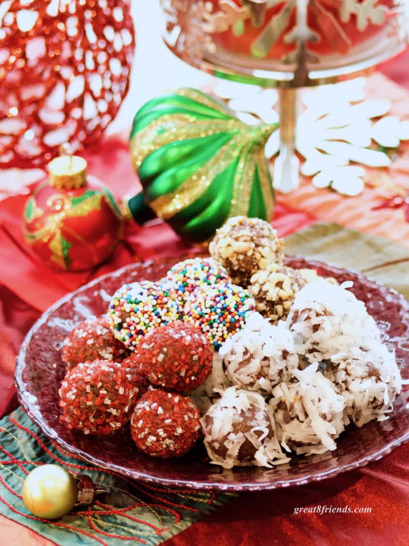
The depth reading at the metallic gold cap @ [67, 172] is 572 mm.
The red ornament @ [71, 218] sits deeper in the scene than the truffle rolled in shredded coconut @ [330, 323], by 147 mm.
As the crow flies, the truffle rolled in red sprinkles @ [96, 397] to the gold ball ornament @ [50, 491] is 43 mm.
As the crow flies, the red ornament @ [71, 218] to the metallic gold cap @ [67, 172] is 26 mm.
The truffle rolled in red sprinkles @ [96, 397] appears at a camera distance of 419 mm.
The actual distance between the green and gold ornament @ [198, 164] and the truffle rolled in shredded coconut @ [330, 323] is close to 177 mm.
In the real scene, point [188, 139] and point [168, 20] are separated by 100 mm, point to point.
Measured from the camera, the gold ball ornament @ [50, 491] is 420 mm away.
